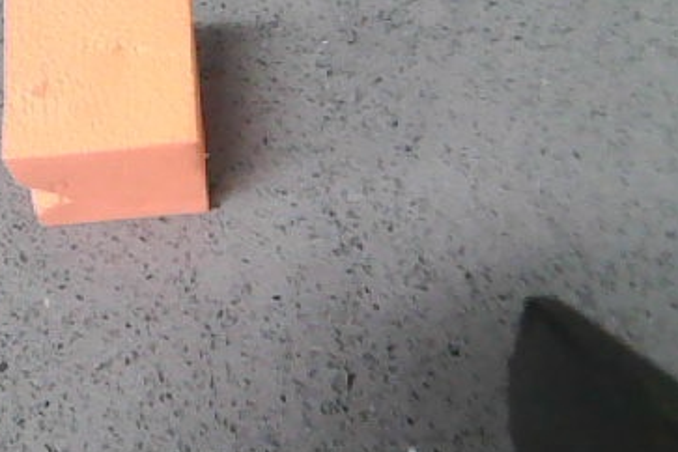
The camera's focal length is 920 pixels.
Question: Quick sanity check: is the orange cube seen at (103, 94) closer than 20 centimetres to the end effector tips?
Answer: Yes

